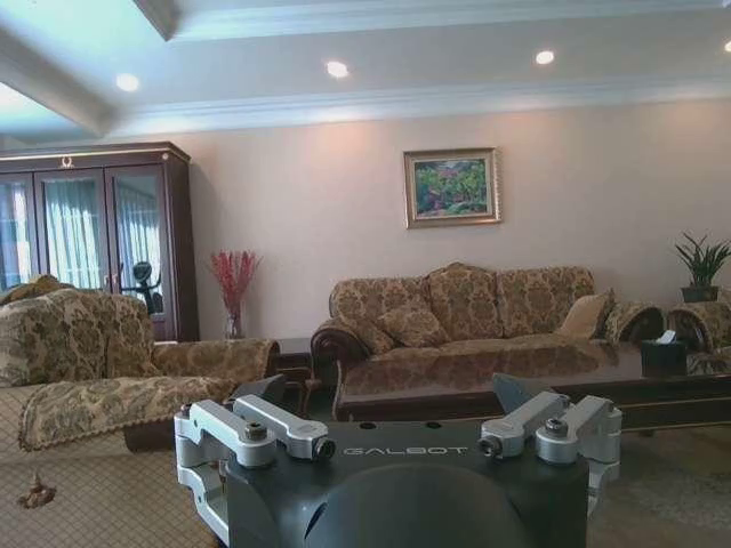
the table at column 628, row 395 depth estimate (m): 1.68
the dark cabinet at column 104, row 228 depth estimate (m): 3.30
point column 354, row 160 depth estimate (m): 3.75
